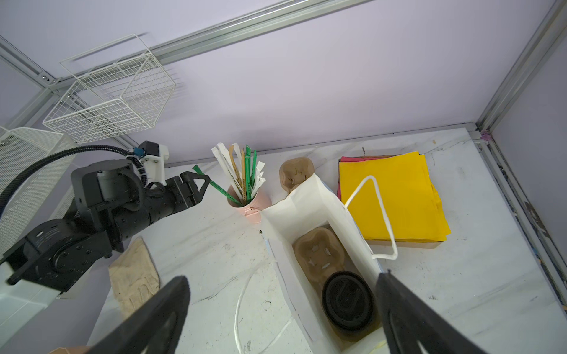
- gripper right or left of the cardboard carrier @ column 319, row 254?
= left
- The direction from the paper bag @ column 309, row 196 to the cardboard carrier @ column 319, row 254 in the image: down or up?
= down
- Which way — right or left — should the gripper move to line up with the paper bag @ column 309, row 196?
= right
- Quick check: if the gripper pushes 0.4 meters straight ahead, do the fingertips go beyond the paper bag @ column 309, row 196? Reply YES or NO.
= YES
